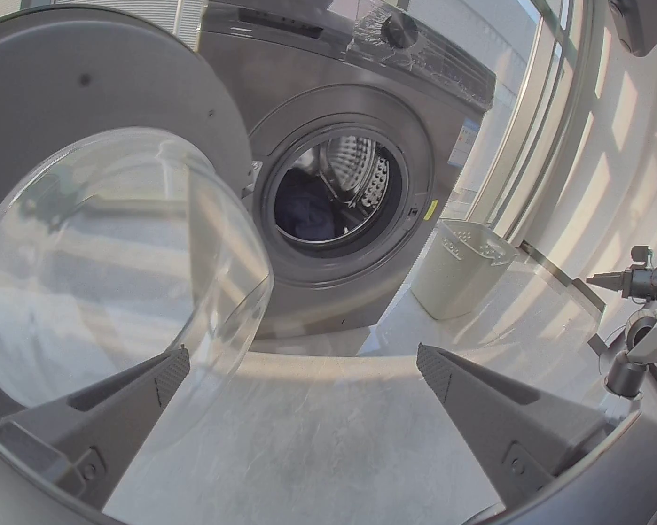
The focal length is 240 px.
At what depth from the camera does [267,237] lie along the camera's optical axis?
0.47 meters

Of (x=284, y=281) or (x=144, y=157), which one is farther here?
(x=284, y=281)

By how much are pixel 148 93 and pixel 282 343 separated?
2.314 feet

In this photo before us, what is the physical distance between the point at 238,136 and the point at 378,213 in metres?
0.42

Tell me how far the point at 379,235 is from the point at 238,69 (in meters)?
0.45

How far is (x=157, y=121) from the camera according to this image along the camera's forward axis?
0.437 feet

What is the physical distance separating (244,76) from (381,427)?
82.1 centimetres

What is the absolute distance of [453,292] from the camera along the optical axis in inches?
35.55

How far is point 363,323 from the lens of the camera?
2.695ft

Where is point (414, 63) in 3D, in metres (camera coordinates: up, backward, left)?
(0.323, -0.316, -0.155)

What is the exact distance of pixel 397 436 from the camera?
587mm

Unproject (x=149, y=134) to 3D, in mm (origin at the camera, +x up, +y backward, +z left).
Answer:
(91, -133, 131)

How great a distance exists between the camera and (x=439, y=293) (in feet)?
3.13

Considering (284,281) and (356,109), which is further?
(284,281)

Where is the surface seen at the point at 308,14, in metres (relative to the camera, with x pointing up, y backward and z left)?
(0.326, -0.222, 0.016)

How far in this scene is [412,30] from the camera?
27.1cm

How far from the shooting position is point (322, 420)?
577 mm

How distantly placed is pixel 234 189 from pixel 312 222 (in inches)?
13.44

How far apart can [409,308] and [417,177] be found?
0.65 metres

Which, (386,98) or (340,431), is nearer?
(386,98)

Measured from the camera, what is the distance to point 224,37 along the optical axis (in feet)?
0.71

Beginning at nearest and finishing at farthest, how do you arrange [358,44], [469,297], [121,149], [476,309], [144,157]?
[121,149], [144,157], [358,44], [469,297], [476,309]

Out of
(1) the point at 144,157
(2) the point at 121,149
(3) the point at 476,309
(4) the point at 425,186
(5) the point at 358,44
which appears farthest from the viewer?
(3) the point at 476,309
